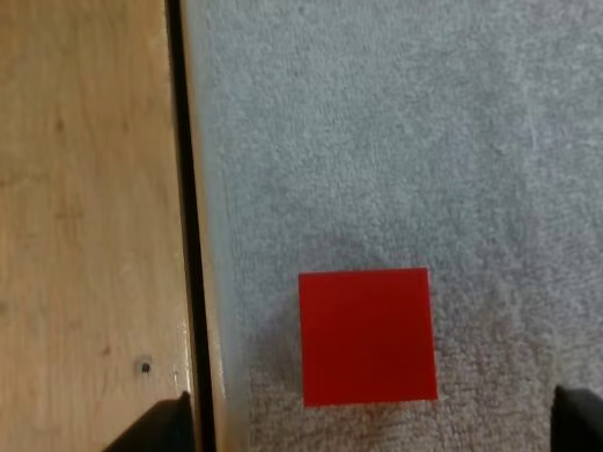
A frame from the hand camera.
the spot at 122,299 vs the spot at 395,289 depth delta: 4 cm
measured depth of the spot at 122,198: 25 cm
Euclidean distance the spot at 226,335 to the spot at 90,6: 13 cm
range to the spot at 63,296: 25 cm
the spot at 226,335 depth (from camera): 24 cm
the spot at 90,6 depth: 27 cm
the spot at 151,401 distance to camera: 24 cm
